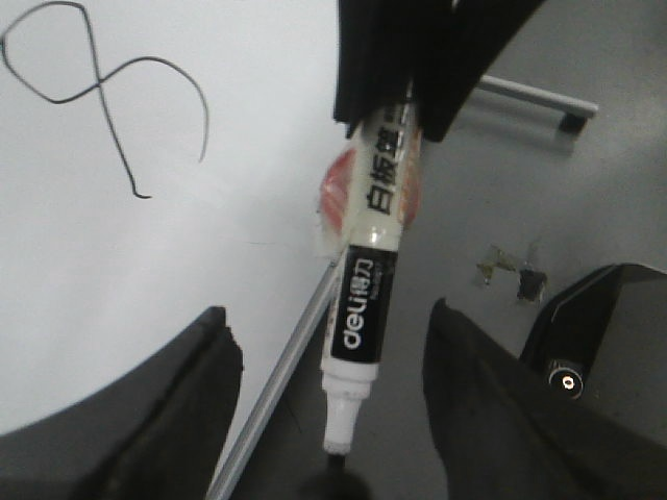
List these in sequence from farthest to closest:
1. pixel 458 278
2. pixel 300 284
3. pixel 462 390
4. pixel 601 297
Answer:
pixel 458 278, pixel 601 297, pixel 300 284, pixel 462 390

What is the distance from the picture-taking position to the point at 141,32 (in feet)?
1.007

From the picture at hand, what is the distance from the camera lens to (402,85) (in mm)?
120

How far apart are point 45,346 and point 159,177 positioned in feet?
0.384

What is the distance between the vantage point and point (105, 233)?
1.008 ft

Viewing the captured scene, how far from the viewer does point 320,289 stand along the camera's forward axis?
41.5 cm

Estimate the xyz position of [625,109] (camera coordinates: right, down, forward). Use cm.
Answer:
(70.8, -28.5, 125.3)

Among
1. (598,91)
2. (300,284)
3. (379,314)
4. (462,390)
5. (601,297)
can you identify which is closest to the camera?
(462,390)

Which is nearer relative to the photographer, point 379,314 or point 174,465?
point 174,465

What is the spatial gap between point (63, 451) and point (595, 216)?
1258 mm

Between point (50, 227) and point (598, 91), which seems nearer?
point (50, 227)

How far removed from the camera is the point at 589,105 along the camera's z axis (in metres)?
1.249

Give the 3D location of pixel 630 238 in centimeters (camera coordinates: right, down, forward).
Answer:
(64.0, 2.4, 111.7)

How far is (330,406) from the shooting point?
13.4 cm

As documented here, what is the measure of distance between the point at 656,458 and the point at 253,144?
1.062 feet

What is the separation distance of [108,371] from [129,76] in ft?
0.589

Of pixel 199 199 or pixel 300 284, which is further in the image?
pixel 300 284

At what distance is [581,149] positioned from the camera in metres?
1.241

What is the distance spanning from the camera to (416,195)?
132mm

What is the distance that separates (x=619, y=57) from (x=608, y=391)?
945 millimetres

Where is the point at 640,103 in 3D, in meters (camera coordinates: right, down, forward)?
(0.743, -0.300, 1.251)

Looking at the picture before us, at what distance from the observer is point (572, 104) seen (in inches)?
49.52

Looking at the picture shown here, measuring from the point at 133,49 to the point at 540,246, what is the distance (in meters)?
1.028
